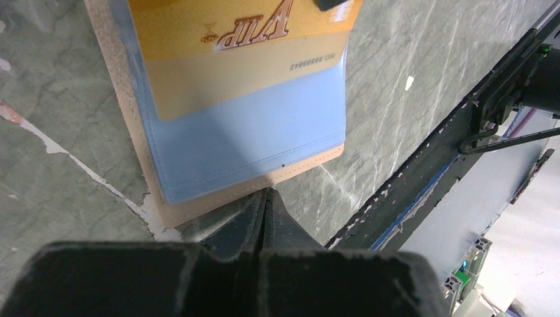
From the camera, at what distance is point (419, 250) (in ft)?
1.236

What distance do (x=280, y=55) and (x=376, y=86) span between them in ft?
0.270

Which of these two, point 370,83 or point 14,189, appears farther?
point 370,83

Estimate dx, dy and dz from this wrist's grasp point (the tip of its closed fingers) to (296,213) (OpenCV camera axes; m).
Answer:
(0.017, 0.016, 0.029)

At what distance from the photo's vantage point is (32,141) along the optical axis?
0.084 m

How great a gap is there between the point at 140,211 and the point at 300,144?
3.10 inches

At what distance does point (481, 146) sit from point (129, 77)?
12.93 inches

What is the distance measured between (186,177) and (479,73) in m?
0.278

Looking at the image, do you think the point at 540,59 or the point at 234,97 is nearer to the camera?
the point at 234,97

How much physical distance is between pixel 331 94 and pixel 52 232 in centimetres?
12.9

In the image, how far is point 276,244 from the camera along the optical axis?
7.8 centimetres

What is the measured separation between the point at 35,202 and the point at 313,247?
0.292 feet

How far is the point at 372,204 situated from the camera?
23.7 centimetres

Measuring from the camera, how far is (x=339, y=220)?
8.48 inches

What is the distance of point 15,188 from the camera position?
86 mm

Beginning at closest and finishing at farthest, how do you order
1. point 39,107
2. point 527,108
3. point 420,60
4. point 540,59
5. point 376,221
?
1. point 39,107
2. point 420,60
3. point 376,221
4. point 540,59
5. point 527,108

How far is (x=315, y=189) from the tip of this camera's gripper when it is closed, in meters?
0.043

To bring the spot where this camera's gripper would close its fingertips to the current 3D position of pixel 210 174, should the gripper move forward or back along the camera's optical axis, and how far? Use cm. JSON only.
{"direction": "back", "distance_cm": 2.7}

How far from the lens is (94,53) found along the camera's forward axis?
0.084 meters

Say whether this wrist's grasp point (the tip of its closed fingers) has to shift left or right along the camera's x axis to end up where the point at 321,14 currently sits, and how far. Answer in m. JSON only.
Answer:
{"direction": "right", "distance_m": 0.023}

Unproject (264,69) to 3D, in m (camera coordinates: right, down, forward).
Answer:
(-0.006, -0.037, 0.116)

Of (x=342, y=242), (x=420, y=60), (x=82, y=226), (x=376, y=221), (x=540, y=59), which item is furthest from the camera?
(x=540, y=59)

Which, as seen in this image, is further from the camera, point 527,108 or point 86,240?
point 527,108

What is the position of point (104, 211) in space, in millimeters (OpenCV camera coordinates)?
(-65, 19, 105)

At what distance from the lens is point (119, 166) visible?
102 millimetres

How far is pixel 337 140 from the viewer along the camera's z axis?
16.2cm

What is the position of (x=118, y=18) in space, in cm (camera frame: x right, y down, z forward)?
(-4.7, -4.1, 8.2)
